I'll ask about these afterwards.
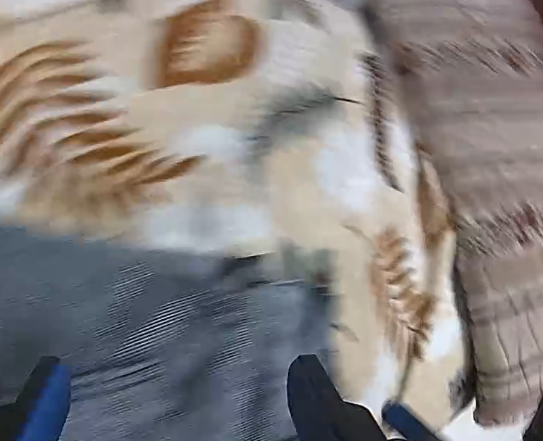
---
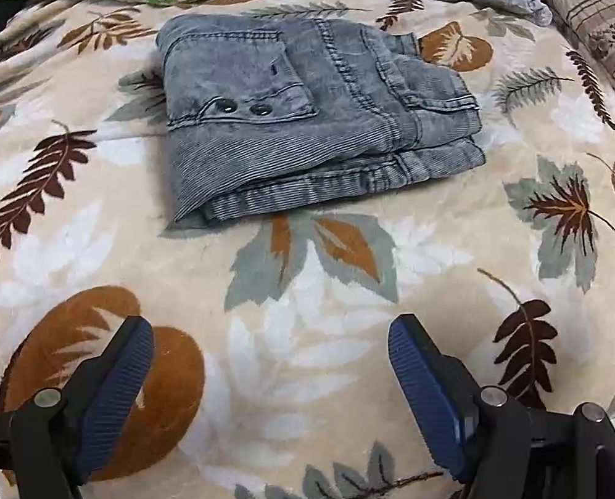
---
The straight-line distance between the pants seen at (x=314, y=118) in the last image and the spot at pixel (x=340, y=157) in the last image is 0.03 m.
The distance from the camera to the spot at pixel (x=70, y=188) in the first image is 0.25 m.
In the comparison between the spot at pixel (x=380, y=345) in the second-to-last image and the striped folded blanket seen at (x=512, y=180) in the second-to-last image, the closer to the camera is the spot at pixel (x=380, y=345) in the second-to-last image.
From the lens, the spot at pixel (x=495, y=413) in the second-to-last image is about 0.51 m away.
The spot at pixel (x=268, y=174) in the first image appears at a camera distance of 0.38 m.
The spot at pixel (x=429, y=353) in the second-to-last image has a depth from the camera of 0.47 m.
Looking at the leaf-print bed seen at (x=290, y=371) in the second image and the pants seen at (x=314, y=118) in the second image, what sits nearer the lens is the leaf-print bed.
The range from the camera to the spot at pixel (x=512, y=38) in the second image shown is 0.48 m.
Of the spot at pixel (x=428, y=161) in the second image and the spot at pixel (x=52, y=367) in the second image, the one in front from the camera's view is the spot at pixel (x=52, y=367) in the second image.
